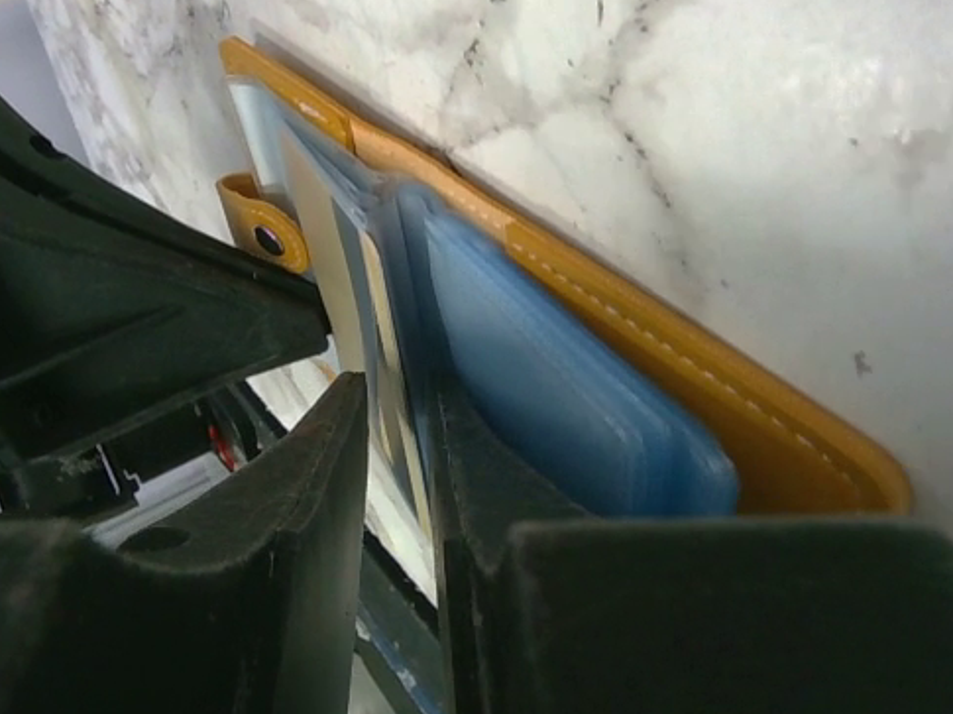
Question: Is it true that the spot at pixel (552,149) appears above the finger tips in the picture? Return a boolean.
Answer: true

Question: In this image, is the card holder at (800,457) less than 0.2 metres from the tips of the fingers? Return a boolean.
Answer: true

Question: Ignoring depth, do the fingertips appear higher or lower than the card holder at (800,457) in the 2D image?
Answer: higher

